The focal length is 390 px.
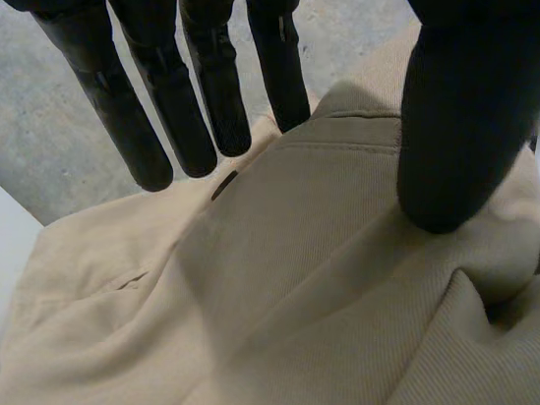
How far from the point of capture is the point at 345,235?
4.25 inches

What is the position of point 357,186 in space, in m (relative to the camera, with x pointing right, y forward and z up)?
(0.026, 0.116, 0.005)

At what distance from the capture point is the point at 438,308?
0.233ft

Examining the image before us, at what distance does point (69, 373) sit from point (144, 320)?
36 millimetres

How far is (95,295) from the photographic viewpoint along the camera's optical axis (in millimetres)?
232

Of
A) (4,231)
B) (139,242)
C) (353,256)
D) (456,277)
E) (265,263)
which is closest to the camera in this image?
(456,277)

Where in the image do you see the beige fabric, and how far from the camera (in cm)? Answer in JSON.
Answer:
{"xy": [327, 288], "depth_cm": 9.3}

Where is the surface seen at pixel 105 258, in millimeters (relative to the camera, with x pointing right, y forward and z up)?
(-107, 251, -36)

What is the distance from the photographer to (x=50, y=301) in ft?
0.779

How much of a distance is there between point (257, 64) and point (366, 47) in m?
0.138

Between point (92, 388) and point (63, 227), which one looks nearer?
point (92, 388)

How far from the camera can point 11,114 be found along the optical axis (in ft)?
1.342

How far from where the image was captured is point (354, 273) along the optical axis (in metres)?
0.092

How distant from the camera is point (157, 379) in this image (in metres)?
0.124

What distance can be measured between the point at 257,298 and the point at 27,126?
412 millimetres

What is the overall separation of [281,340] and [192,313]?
0.050 meters

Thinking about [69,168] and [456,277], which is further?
[69,168]

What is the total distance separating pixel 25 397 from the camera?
5.78 inches
